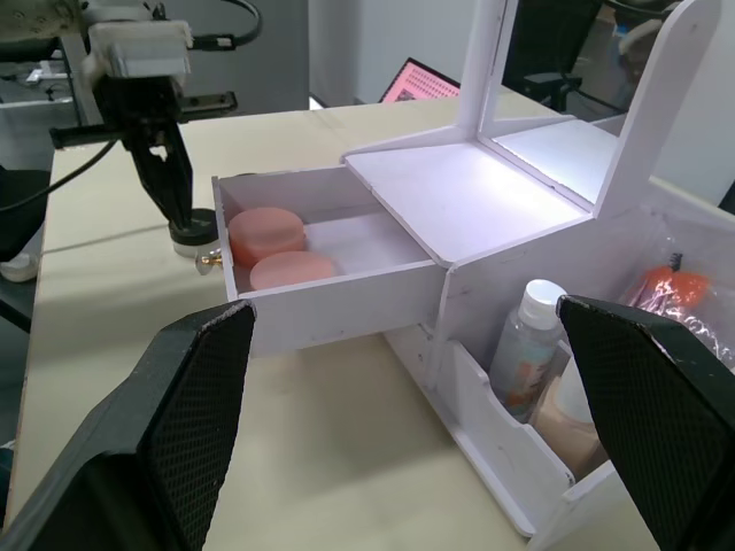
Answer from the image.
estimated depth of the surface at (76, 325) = 35.5 centimetres.
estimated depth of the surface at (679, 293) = 29.6 centimetres.
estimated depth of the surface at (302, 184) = 35.0 centimetres.
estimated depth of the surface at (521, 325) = 26.3 centimetres.
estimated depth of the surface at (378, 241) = 34.2 centimetres.
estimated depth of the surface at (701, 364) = 6.7 centimetres.
